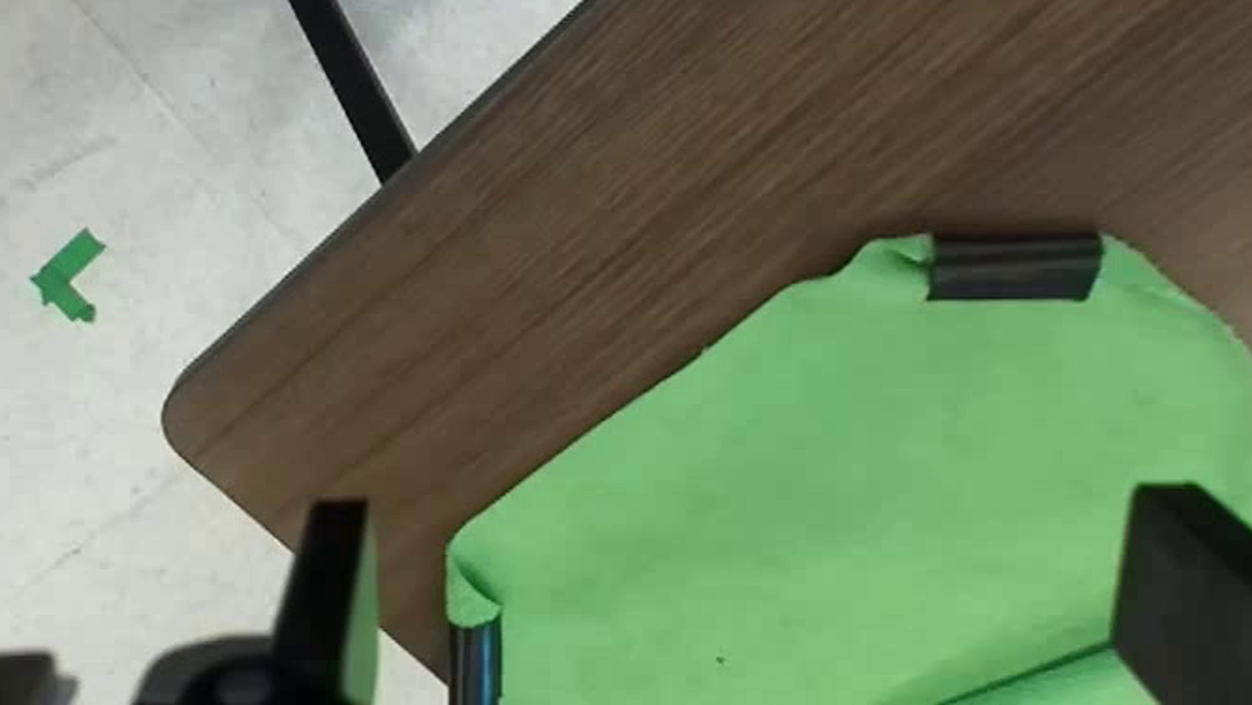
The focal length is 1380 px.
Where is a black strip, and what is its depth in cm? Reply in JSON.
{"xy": [984, 269], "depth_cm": 42.8}
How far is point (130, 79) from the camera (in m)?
1.122
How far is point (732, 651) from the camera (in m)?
0.502
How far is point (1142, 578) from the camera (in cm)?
15.6
